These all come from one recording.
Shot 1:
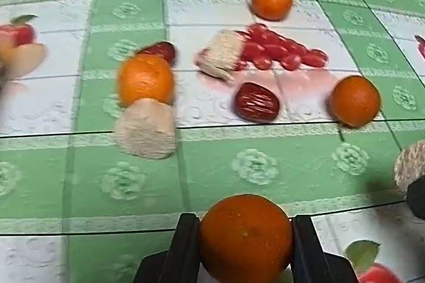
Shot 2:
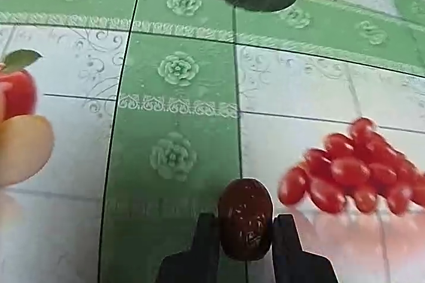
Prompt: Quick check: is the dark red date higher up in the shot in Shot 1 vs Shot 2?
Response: yes

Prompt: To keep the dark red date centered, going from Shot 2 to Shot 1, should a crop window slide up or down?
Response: up

